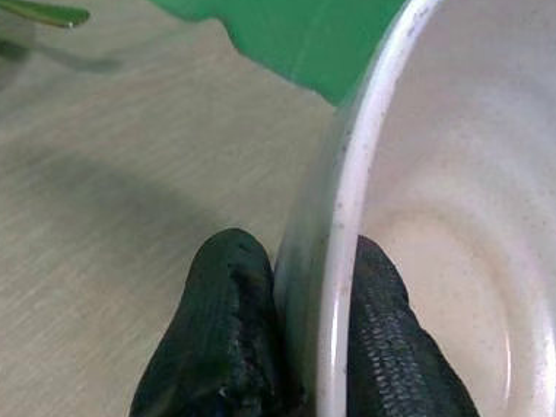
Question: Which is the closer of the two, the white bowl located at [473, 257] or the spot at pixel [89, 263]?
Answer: the white bowl located at [473, 257]

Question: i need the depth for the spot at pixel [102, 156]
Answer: 27.7 cm

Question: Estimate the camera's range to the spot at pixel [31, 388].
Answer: 18.8 cm

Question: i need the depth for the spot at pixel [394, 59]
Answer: 7.1 cm

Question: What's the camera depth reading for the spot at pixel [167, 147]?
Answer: 29.7 cm

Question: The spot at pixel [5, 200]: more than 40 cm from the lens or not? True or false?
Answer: false

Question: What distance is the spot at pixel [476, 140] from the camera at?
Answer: 14.8 cm

